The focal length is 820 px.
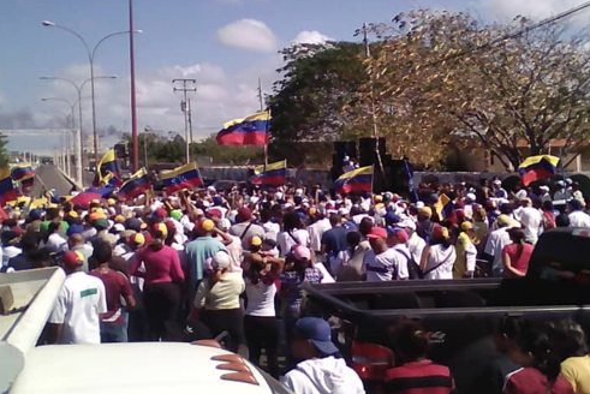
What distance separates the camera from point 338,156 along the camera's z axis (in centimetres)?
2969

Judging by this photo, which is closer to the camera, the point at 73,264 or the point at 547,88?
the point at 73,264

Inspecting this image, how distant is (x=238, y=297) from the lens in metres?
8.37

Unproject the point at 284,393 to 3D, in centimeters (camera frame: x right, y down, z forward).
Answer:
(-4, 79, 333)

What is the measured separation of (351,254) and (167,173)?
31.7 feet

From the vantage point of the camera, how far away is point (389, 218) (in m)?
12.8

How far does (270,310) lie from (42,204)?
1257 centimetres

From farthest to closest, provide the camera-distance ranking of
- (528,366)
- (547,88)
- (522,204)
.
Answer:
(547,88), (522,204), (528,366)

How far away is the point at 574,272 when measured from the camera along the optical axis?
7.27 metres

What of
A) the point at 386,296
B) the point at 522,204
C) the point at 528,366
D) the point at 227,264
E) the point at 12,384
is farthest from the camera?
the point at 522,204

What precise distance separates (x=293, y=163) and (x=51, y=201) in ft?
125

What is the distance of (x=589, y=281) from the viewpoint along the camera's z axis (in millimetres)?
7072

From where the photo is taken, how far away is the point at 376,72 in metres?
34.6

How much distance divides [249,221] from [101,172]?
47.2 feet

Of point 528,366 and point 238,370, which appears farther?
point 528,366

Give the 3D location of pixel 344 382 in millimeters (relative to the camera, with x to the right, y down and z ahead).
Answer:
(286, 1072, 4757)

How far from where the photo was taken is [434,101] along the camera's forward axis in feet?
105

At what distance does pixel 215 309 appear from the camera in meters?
8.31

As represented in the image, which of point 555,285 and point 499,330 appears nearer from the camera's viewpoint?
point 499,330

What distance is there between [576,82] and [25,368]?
29.9m

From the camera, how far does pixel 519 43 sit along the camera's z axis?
30.7m

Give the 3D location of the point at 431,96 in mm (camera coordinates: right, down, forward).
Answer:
(5408, -3960, 31946)

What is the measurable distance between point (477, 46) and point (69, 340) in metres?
27.2
